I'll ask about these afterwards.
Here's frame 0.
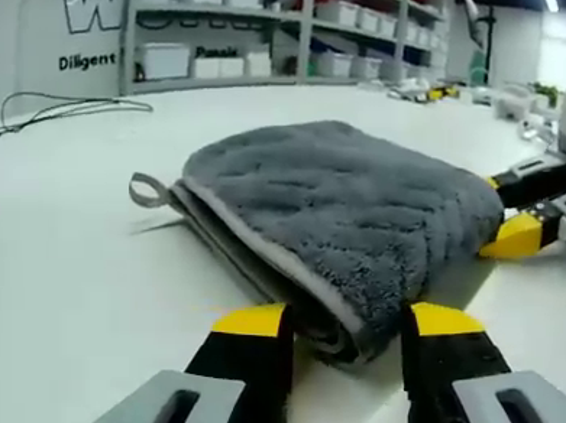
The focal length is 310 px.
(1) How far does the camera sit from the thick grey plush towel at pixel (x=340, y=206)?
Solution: ~5.6 inches
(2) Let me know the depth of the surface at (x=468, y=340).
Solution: ~3.0 inches
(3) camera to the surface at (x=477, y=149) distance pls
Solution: ~18.3 inches
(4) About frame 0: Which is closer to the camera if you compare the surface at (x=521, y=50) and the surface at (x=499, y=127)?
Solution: the surface at (x=499, y=127)
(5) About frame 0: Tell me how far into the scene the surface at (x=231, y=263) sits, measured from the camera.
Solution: ~7.5 inches
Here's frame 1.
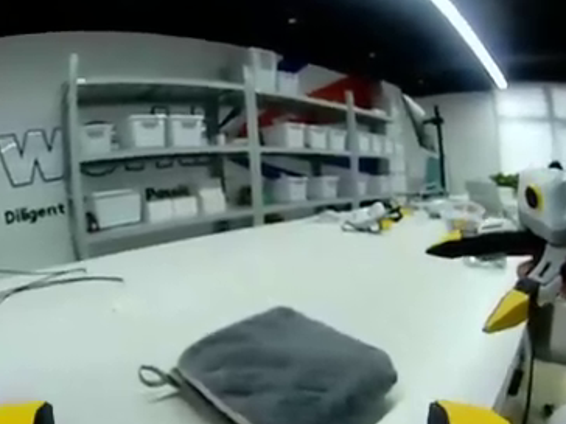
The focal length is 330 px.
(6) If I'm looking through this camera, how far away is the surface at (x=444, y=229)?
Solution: ~52.3 inches
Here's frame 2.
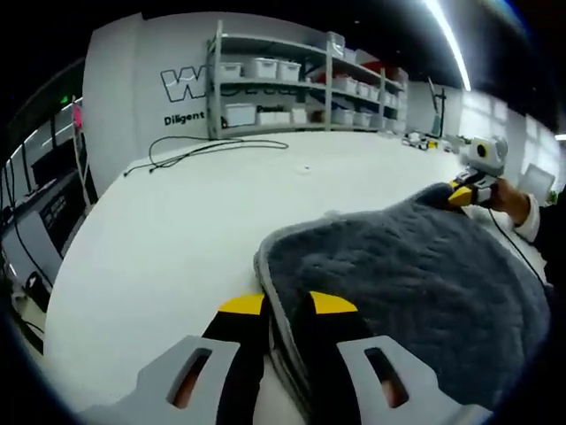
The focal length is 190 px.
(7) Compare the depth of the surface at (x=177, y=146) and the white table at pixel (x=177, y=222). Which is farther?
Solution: the surface at (x=177, y=146)
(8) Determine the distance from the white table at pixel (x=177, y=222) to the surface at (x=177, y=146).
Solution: ~94.1 inches
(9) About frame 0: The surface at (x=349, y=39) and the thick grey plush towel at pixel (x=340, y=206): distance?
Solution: ~158.9 inches
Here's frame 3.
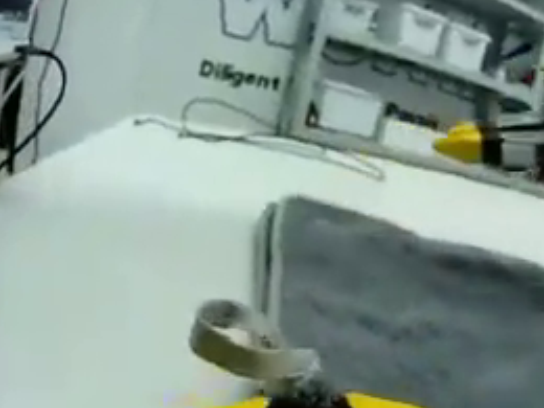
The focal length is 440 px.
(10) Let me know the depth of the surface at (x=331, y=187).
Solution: ~27.9 inches
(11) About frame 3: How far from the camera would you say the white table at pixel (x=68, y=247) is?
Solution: ~11.4 inches
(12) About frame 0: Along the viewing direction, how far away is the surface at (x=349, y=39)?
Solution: ~135.6 inches
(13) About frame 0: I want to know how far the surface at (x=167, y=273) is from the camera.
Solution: ~7.1 inches
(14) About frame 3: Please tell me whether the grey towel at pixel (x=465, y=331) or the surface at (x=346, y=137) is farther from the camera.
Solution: the surface at (x=346, y=137)
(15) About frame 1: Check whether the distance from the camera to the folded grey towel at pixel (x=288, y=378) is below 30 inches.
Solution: yep
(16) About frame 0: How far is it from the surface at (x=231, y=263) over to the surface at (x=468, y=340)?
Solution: ~5.7 inches
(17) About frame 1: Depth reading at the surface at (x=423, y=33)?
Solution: ~137.6 inches
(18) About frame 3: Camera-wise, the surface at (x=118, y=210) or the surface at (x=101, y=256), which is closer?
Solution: the surface at (x=101, y=256)
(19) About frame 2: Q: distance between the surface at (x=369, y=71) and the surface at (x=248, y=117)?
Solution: ~92.3 inches
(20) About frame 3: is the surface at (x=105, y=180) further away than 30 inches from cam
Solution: nope
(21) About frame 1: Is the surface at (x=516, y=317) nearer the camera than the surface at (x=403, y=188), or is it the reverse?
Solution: the surface at (x=516, y=317)
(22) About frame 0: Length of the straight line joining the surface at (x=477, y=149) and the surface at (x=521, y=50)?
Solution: ~233.6 inches
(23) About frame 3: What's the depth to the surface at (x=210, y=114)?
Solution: ~112.8 inches
